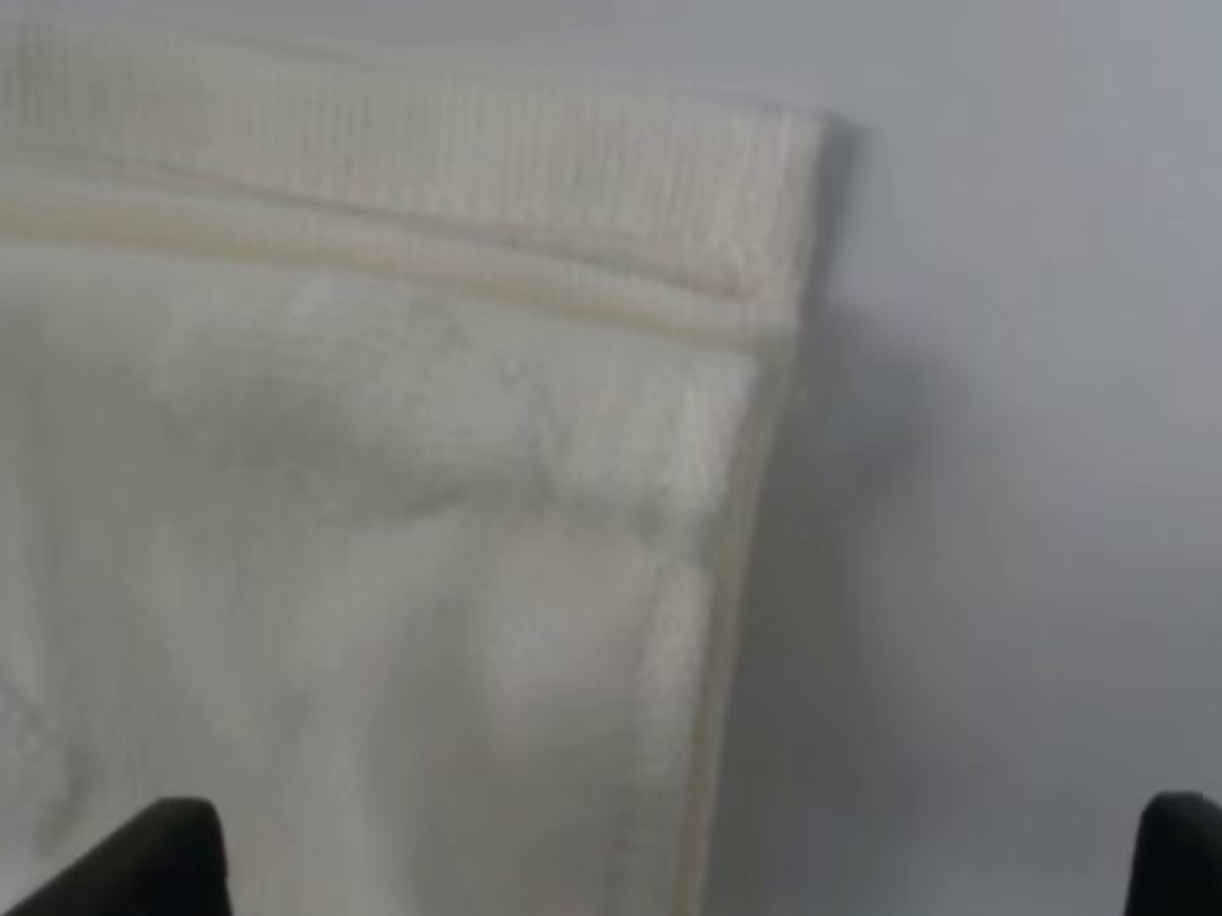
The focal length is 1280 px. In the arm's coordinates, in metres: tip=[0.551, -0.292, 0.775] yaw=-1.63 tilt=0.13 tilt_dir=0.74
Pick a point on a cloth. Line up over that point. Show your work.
Cloth: pixel (421, 644)
Going straight down, the gripper lands at: (671, 697)
Offset right in the picture ≈ -0.029 m
Offset up in the picture ≈ 0.003 m
Picture right, in the arm's axes = (cos(yaw), sin(yaw)) = (cos(-1.63), sin(-1.63)) = (-0.059, -0.998)
Picture up, in the arm's axes = (-sin(yaw), cos(yaw)) = (0.998, -0.059)
Move = offset right × picture right + offset up × picture up = -0.029 × (-0.059, -0.998) + 0.003 × (0.998, -0.059) = (0.005, 0.029) m
Target = tip + move = (0.551, -0.292) + (0.005, 0.029) = (0.556, -0.263) m
Length of the move = √(0.005² + 0.029²) = 0.029 m
Lined up already (within 0.02 m)? 0.029 ≥ 0.02, so no
